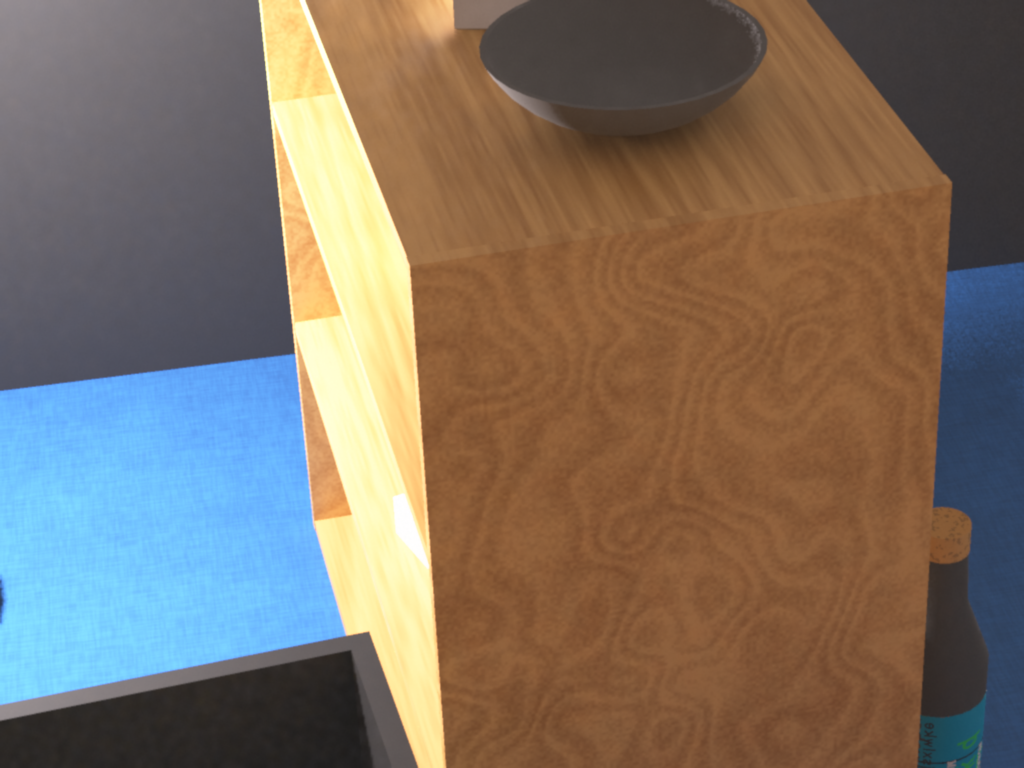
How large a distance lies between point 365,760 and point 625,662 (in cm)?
24.7

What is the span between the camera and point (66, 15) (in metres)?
1.863

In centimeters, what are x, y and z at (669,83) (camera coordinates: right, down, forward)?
(7.8, -14.9, 128.7)

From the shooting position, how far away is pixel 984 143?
2.054m

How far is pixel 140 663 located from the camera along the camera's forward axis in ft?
5.689

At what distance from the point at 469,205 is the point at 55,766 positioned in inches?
18.06

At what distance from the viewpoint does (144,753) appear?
1.468 meters

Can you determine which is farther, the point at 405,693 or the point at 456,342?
the point at 405,693

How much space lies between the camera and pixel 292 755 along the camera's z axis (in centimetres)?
149.8

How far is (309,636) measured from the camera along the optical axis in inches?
68.93

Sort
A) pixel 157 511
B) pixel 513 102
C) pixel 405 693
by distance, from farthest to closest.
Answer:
pixel 157 511, pixel 405 693, pixel 513 102

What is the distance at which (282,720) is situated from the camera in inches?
58.34

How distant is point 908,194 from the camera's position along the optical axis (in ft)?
3.925

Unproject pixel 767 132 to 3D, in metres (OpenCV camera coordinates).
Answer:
(0.123, -0.121, 1.248)

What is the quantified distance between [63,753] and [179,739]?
0.065m

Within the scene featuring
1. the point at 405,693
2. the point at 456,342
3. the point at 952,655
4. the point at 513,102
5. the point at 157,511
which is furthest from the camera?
the point at 157,511

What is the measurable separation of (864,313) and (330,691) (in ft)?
1.397

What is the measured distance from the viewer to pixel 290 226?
1715mm

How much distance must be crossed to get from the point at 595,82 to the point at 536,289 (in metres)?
0.159

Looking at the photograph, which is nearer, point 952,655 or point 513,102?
point 513,102

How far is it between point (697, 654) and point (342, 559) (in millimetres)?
535

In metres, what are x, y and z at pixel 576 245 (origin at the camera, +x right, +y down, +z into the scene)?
(0.029, -0.063, 1.170)

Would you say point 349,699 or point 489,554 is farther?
point 349,699
